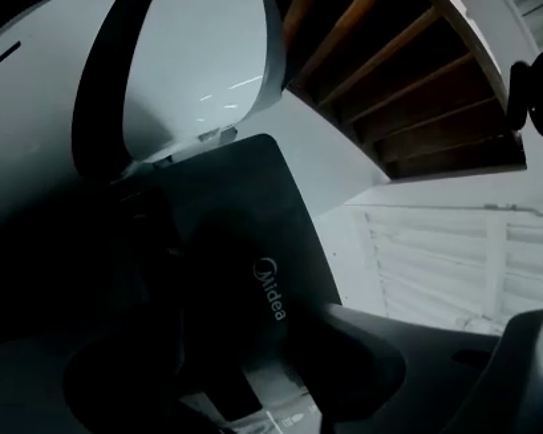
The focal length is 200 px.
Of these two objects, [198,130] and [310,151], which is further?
[310,151]

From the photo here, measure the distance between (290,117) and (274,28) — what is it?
58.81 inches

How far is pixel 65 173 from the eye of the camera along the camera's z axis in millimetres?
232

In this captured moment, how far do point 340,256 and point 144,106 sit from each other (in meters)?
3.897

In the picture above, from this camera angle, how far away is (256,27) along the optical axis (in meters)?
0.273

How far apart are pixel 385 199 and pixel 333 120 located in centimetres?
102.1

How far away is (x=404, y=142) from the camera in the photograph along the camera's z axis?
63.01 inches

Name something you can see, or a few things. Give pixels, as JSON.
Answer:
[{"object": "Midea logo", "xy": [271, 288]}]

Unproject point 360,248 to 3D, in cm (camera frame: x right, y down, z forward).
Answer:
(136.3, 49.4, 303.3)

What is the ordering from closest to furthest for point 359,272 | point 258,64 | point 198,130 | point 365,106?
1. point 258,64
2. point 198,130
3. point 365,106
4. point 359,272

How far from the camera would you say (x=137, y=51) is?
0.203 meters

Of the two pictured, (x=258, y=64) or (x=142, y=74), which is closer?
(x=142, y=74)

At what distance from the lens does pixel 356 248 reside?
315.6 cm

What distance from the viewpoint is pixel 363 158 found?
1974 mm

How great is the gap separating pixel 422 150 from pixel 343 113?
754mm

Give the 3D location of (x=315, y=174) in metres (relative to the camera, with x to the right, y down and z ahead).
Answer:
(0.413, -0.391, 1.858)

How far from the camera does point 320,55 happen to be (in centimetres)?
118.1

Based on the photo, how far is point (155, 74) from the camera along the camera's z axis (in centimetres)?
23.9
